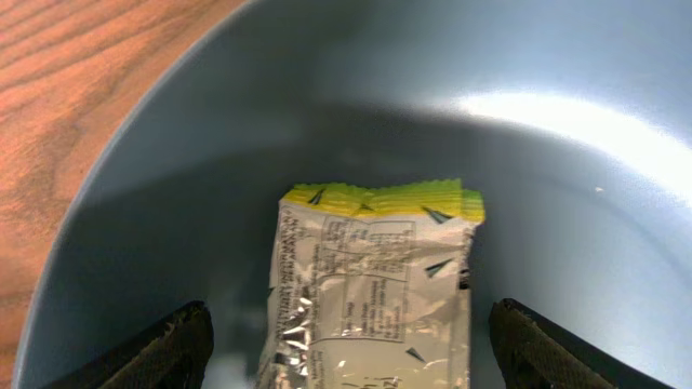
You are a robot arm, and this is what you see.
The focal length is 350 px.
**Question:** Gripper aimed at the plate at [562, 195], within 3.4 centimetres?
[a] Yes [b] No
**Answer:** [b] No

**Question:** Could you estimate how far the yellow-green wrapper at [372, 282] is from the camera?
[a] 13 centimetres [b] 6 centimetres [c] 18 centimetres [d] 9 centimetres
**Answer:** [d] 9 centimetres

